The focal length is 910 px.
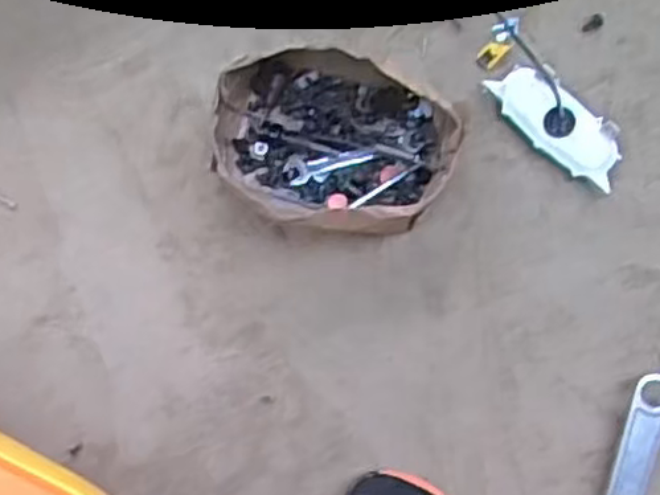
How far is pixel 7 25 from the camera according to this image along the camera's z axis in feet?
2.794

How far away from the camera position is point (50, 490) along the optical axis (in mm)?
653

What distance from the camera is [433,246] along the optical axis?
845 millimetres

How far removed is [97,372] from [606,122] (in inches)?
20.72

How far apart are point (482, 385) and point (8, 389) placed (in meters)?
0.455

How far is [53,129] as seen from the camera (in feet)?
2.832

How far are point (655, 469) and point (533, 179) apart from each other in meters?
0.281

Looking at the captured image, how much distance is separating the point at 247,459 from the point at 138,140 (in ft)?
1.060

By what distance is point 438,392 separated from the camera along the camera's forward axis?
857 millimetres

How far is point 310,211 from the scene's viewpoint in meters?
0.793

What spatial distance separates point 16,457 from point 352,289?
333 mm

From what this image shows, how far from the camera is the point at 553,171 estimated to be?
0.839m

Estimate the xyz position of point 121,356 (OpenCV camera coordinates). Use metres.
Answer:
(-0.201, 0.105, 0.866)

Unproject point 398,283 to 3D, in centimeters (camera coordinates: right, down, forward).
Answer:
(6.4, 3.4, 84.8)

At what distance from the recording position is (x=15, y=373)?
2.852ft

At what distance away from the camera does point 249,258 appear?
85.5cm

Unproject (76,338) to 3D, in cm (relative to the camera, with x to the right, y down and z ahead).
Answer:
(-24.6, 8.8, 86.9)

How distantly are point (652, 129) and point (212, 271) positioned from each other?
0.425m
